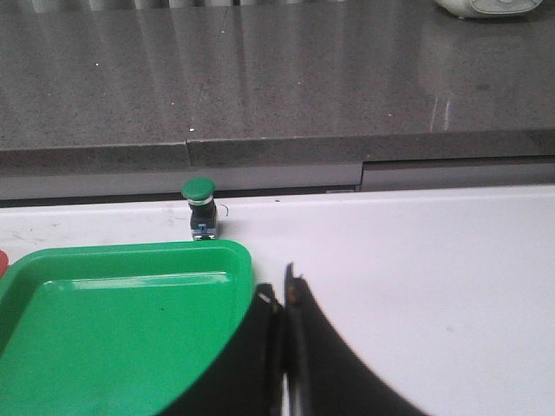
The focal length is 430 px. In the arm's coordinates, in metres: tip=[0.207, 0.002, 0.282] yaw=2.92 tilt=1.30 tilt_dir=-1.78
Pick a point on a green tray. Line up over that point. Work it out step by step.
Green tray: pixel (121, 339)
Where the gripper would land: below the picture
Error right in the picture ≈ -0.173 m
Error up in the picture ≈ 0.182 m
Picture right, in the arm's axes = (cos(yaw), sin(yaw)) = (cos(2.92), sin(2.92)) = (-0.976, 0.220)
Picture up, in the arm's axes = (-sin(yaw), cos(yaw)) = (-0.220, -0.976)
Move = error right × picture right + error up × picture up = -0.173 × (-0.976, 0.220) + 0.182 × (-0.220, -0.976) = (0.129, -0.216) m
New position = tip + move = (0.207, 0.002) + (0.129, -0.216) = (0.336, -0.214) m
Length of the move = √(0.129² + (-0.216)²) = 0.252 m
Lined up already (within 0.02 m)? 0.252 ≥ 0.02, so no
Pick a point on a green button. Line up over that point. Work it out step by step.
Green button: pixel (201, 205)
Where the gripper would land: below the picture
Error right in the picture ≈ -0.105 m
Error up in the picture ≈ 0.316 m
Picture right, in the arm's axes = (cos(yaw), sin(yaw)) = (cos(2.92), sin(2.92)) = (-0.976, 0.220)
Picture up, in the arm's axes = (-sin(yaw), cos(yaw)) = (-0.220, -0.976)
Move = error right × picture right + error up × picture up = -0.105 × (-0.976, 0.220) + 0.316 × (-0.220, -0.976) = (0.033, -0.332) m
New position = tip + move = (0.207, 0.002) + (0.033, -0.332) = (0.240, -0.330) m
Length of the move = √(0.033² + (-0.332)²) = 0.334 m
Lined up already (within 0.02 m)? 0.334 ≥ 0.02, so no
